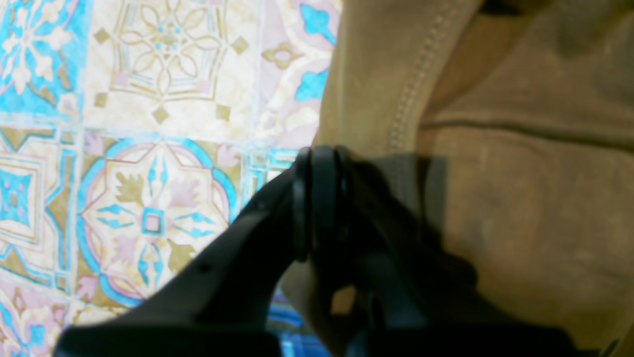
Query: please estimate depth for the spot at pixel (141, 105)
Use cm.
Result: About 13.8 centimeters.
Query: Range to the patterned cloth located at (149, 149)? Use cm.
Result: About 13.7 centimeters.
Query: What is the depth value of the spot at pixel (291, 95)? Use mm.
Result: About 132 millimeters.
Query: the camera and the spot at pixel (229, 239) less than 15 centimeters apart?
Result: Yes.
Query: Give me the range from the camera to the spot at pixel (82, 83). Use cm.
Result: About 14.0 centimeters.
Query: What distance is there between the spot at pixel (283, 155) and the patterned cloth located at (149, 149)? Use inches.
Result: About 2.8 inches.
